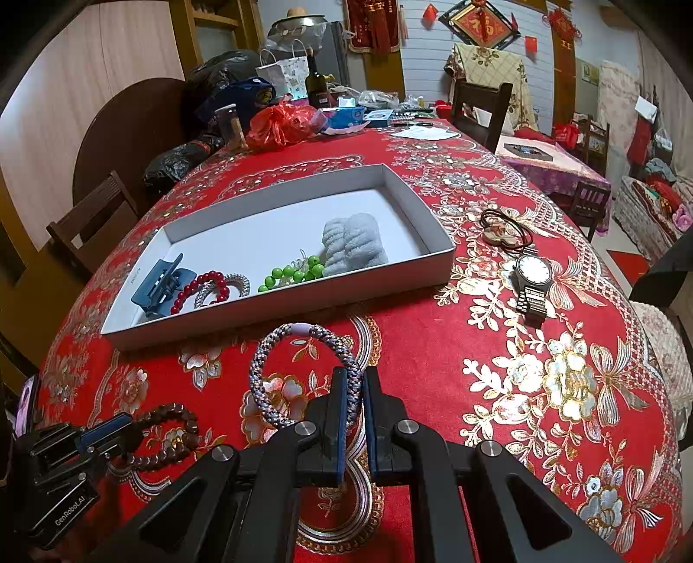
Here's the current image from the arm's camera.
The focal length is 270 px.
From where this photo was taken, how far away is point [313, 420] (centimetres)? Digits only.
8.5

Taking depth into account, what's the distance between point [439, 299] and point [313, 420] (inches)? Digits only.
5.7

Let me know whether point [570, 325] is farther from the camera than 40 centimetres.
nope

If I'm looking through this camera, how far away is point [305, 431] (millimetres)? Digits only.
77

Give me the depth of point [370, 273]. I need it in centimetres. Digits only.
17.7

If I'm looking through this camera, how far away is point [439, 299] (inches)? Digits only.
7.7

